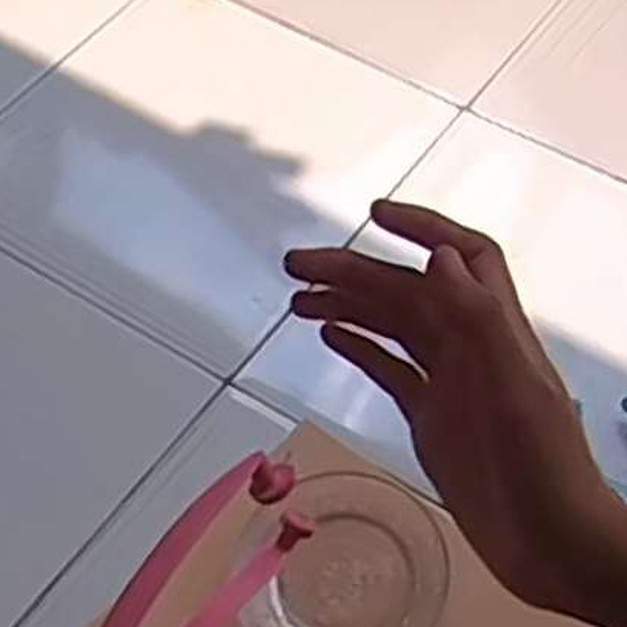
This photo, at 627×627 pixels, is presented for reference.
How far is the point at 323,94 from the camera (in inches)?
45.70

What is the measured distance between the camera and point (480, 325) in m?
0.322

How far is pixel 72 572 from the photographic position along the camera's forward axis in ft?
2.851

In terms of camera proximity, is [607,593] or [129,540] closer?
[607,593]

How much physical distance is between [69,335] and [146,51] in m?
0.416

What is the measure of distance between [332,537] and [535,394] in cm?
29.5

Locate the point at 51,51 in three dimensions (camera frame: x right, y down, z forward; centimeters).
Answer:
(-28.2, -28.4, 123.5)

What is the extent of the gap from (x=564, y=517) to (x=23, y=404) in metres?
0.693

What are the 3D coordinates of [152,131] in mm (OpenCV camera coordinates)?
(-151, -174, 1072)

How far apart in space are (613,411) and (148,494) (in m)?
0.390

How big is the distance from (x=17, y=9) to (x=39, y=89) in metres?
0.228

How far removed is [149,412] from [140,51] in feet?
1.555

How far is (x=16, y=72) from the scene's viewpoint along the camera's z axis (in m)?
1.179

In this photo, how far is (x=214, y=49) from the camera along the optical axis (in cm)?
120.4

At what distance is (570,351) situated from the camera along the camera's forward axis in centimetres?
88.7

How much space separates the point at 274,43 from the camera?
1.171m

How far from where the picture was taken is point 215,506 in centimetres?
29.8

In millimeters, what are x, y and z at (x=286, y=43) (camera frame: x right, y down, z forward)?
(-25, -283, 1163)

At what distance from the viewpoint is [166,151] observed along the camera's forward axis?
1076mm
